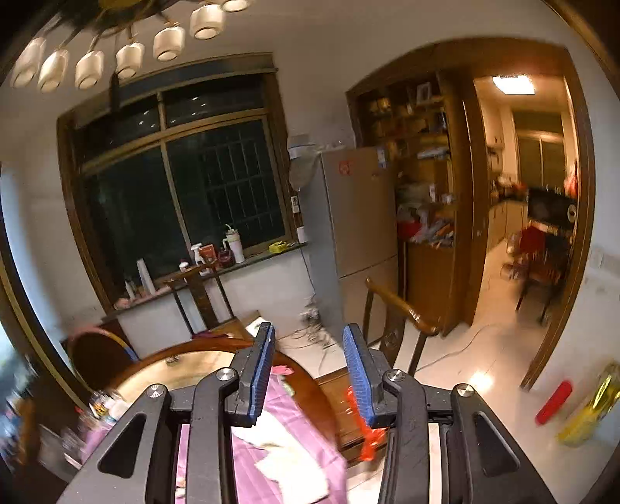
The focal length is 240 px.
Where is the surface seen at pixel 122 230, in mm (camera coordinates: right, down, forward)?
(-1465, -299, 1469)

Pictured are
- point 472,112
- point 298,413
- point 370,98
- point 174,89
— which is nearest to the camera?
point 298,413

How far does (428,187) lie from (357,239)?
0.754m

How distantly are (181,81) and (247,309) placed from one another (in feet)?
6.519

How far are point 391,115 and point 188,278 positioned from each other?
217.4cm

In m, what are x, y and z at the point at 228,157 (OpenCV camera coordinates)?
(-0.618, -0.887, 1.698)

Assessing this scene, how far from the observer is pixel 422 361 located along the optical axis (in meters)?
1.678

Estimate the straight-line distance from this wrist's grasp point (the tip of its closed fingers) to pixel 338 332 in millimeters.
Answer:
1856

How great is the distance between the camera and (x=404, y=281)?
1.952m

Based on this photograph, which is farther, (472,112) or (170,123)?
(170,123)

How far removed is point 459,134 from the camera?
4.157 feet

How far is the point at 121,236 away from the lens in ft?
4.849

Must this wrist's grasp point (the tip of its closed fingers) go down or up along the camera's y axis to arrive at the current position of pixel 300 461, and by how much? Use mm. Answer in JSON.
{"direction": "down", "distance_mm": 548}

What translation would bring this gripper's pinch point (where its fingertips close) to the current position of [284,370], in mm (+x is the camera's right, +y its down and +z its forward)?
(-94, 406, 832)

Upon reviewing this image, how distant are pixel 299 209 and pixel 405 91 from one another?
54.69 inches

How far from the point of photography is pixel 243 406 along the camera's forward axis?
0.066 m

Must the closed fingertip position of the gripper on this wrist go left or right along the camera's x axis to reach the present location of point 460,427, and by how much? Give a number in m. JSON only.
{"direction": "right", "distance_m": 0.044}

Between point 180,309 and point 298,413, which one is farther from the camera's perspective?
point 180,309

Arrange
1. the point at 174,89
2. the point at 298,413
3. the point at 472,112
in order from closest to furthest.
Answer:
the point at 298,413
the point at 472,112
the point at 174,89

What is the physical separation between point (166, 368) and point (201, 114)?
5.904 feet

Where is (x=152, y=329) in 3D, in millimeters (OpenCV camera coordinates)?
(-1317, 532, 1684)

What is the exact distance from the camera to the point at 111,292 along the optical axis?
4.874 feet

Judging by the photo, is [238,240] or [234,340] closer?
[234,340]

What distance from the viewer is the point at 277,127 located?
1.685 m

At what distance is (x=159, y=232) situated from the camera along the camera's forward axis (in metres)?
1.619

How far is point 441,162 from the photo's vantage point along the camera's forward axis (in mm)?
1453

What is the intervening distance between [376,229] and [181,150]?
5.242ft
